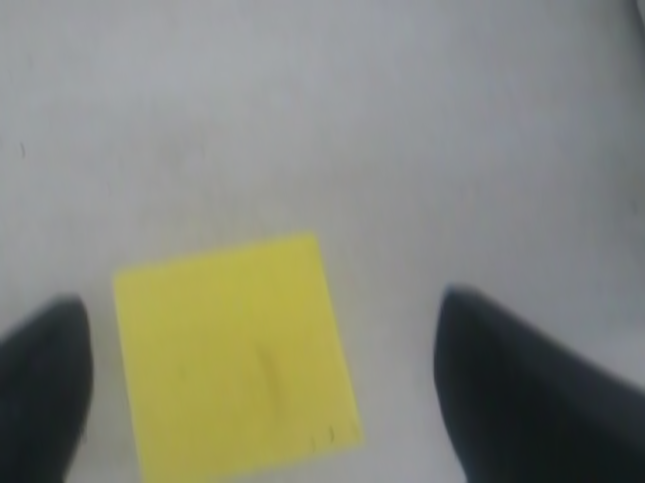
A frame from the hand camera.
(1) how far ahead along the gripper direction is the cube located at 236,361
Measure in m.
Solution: 0.040 m
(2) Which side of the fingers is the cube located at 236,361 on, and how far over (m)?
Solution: left by 0.011 m
